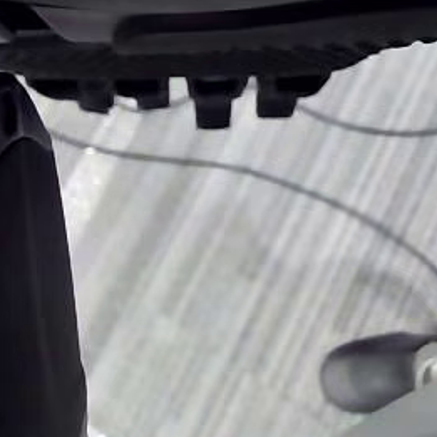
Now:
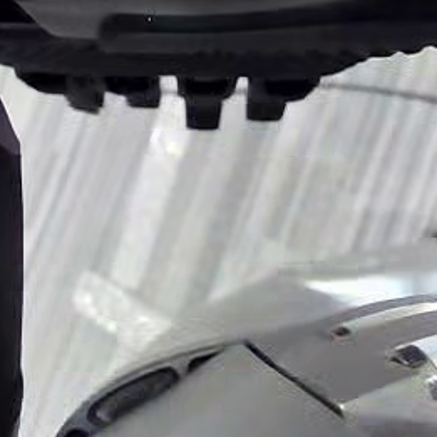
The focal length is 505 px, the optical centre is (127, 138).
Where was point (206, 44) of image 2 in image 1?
on the gripper
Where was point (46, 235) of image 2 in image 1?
out of view
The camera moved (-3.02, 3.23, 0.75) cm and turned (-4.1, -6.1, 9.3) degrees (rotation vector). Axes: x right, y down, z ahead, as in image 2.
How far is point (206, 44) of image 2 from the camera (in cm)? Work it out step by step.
In image 1: it moves with the camera, so can't triangulate
Estimated depth ≈ 5.8 cm
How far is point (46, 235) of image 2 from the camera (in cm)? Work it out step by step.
In image 1: out of view, so can't triangulate
Estimated depth ≈ 80.0 cm
